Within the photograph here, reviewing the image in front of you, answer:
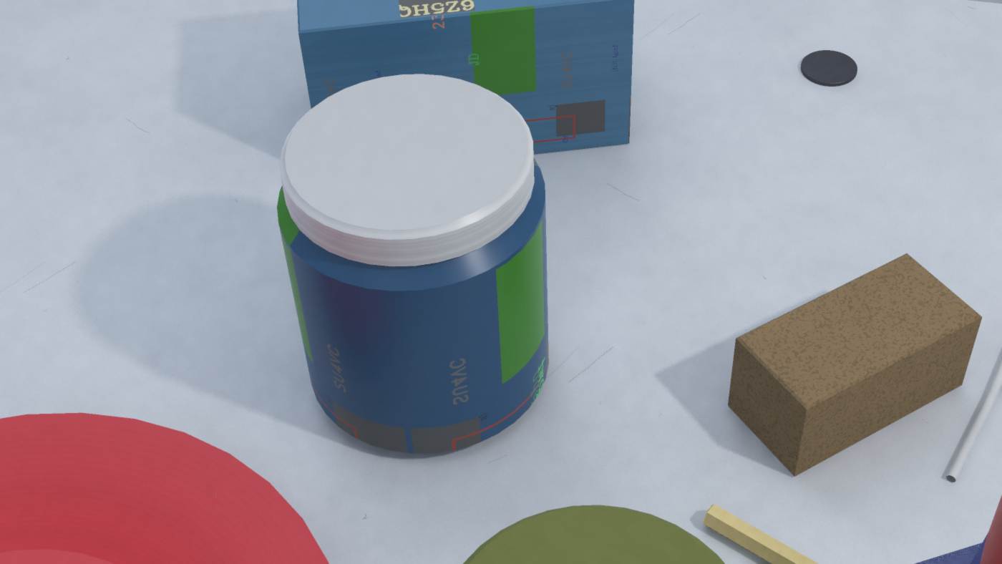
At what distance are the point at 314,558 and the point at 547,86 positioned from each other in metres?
0.23

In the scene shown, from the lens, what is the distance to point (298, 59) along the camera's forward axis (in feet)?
2.14

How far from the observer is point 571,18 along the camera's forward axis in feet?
1.80

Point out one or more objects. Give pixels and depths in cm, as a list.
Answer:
- coin [829,68]: 62.7 cm
- box [851,362]: 45.9 cm

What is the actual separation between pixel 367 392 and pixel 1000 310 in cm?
23.9

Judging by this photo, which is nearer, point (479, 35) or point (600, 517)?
point (600, 517)

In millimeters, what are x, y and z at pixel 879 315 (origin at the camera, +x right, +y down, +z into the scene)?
(127, 11, 473)

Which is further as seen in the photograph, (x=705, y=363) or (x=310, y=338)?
(x=705, y=363)

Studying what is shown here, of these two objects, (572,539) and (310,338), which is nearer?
(572,539)

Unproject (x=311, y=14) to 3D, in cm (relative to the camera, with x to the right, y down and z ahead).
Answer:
(-7.3, -10.4, 54.5)

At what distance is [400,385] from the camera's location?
0.45 metres

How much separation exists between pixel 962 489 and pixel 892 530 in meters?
0.03

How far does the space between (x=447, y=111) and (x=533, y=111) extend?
133 millimetres

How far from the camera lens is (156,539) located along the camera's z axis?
0.45m

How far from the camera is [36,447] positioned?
1.560 feet

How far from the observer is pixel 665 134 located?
23.72 inches

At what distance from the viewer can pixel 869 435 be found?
482 mm

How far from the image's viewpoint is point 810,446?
464 mm
